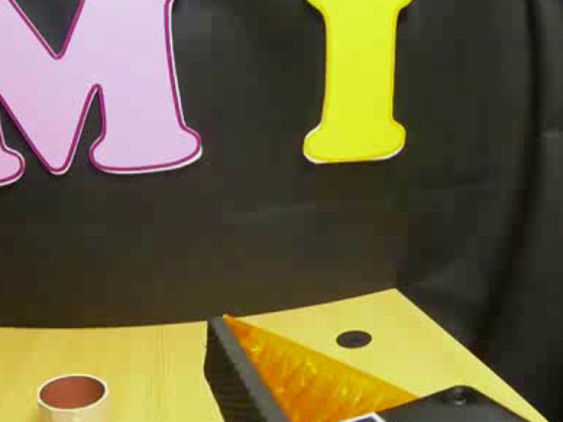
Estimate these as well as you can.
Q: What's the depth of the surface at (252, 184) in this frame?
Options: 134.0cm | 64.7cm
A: 64.7cm
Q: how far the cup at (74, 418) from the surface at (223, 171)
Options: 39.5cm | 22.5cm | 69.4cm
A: 39.5cm
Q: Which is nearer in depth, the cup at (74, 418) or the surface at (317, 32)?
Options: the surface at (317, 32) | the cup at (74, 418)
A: the cup at (74, 418)
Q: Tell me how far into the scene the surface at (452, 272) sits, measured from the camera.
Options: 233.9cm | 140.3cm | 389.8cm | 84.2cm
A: 84.2cm
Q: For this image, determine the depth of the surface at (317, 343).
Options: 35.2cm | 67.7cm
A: 67.7cm
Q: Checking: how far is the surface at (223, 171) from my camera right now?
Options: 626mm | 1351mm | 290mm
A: 626mm
